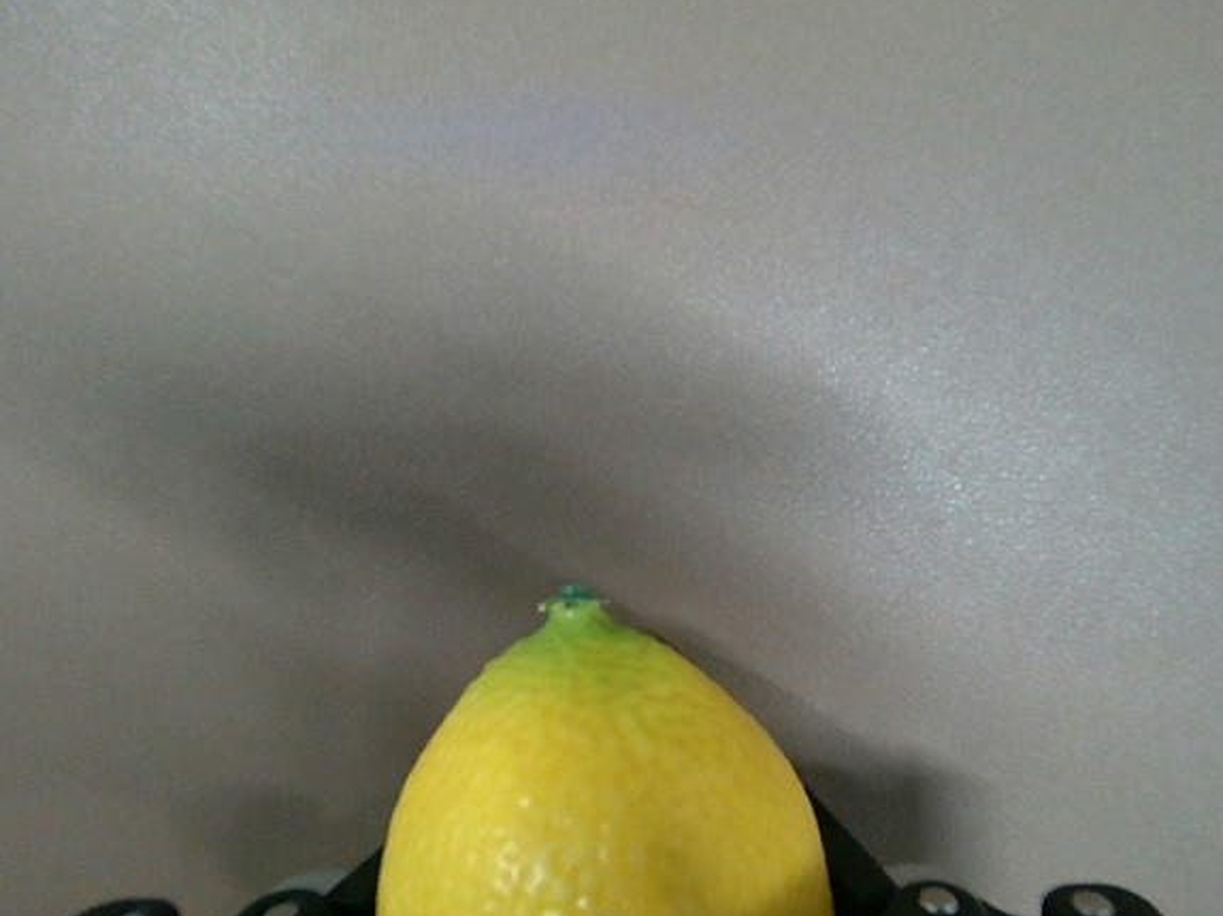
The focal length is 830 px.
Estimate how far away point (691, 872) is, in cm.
10.1
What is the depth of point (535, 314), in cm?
13.9
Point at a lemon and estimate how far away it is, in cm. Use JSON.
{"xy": [604, 846], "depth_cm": 10.0}
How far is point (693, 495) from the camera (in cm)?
14.1
